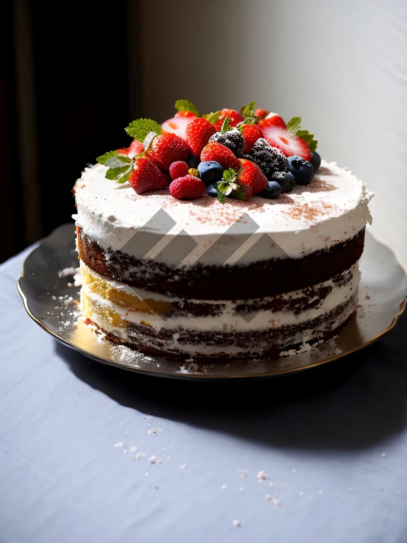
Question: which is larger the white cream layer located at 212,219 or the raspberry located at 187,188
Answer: The white cream layer

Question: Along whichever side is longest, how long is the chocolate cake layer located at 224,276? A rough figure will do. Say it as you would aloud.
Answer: Fifteen centimetres

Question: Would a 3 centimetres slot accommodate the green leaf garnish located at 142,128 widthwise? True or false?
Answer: True

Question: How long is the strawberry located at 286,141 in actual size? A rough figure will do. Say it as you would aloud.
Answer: Four centimetres

